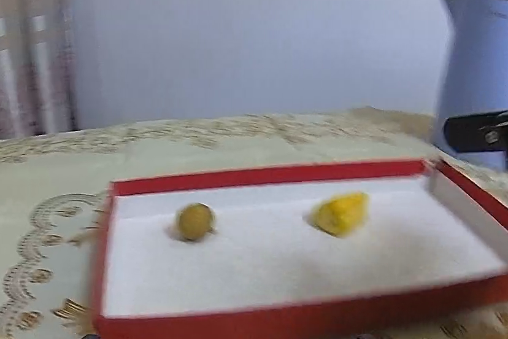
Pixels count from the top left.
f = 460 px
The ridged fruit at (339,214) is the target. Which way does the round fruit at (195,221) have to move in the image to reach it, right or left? Right.
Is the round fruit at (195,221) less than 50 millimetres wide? Yes.
